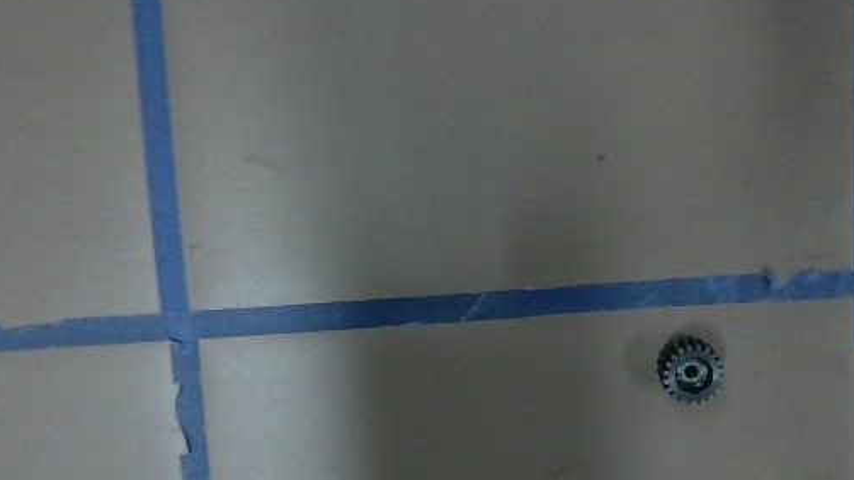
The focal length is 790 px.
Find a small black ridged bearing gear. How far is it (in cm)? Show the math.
Pixel: (688, 365)
Endpoints: (660, 354), (720, 385)
Size in pixels = sqrt((720 - 660)^2 + (385 - 354)^2) = 68 px
Actual size ≈ 2.3 cm
Distance from the camera = focal length * actual size / size in pixels = 790 * 2.3 / 68 = 26.7 cm
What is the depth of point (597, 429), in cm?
26.6
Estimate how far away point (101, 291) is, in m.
0.259
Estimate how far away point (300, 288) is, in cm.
25.9
